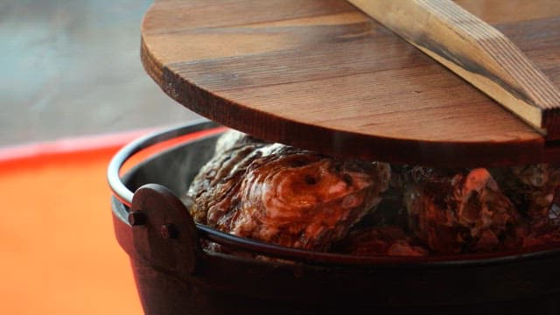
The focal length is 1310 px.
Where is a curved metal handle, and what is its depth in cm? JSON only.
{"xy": [145, 144], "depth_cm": 75.4}
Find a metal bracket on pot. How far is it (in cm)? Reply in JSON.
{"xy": [164, 230], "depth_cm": 62.5}
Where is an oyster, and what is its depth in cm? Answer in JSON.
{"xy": [284, 192], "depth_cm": 62.6}
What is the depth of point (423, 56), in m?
0.65
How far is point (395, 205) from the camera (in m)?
0.66
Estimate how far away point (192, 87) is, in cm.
60.8
